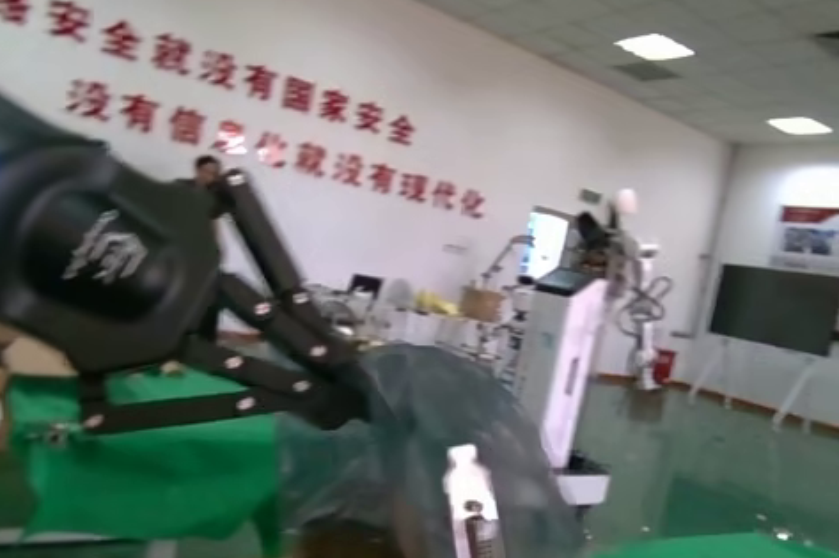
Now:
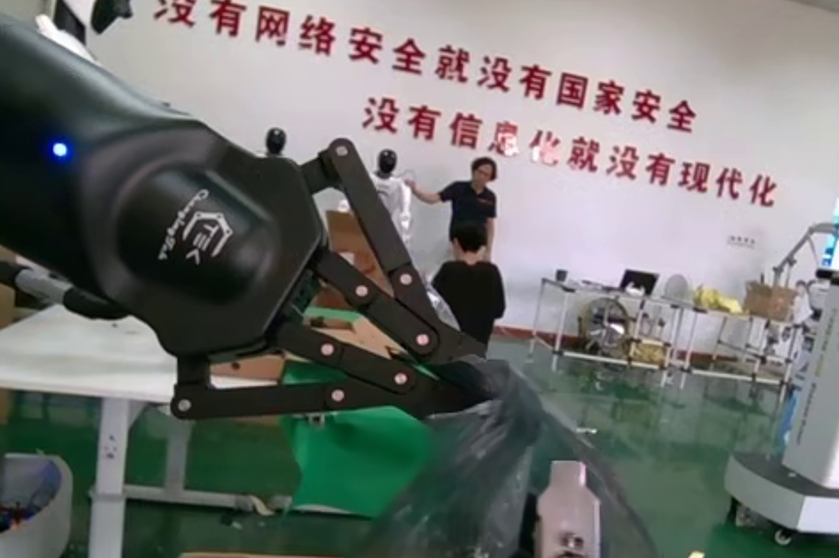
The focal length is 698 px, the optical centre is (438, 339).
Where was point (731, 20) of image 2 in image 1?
[444, 46]
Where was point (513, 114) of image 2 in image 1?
[238, 113]
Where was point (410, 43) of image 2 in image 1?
[122, 25]
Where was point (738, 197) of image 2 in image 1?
[452, 208]
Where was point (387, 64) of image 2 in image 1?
[95, 45]
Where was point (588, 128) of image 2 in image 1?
[314, 134]
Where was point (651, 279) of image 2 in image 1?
[377, 282]
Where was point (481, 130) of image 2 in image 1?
[204, 126]
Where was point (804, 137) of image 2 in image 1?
[505, 157]
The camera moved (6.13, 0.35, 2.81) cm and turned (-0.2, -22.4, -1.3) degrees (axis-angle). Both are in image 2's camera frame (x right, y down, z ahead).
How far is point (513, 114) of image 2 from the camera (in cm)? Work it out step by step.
In image 1: (238, 113)
Lens distortion: small
With the camera's turn undone = (238, 113) rotated by (0.2, 22.4, 1.3) degrees = (521, 116)
Parallax in x = 521 - 513 = 8 px, too small to triangulate
Depth ≈ 563.2 cm
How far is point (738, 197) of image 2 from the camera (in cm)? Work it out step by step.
In image 1: (452, 208)
Lens distortion: small
With the camera's turn undone = (452, 208) rotated by (0.2, 22.4, 1.3) degrees = (746, 197)
Parallax in x = 746 - 738 = 8 px, too small to triangulate
Depth ≈ 601.2 cm
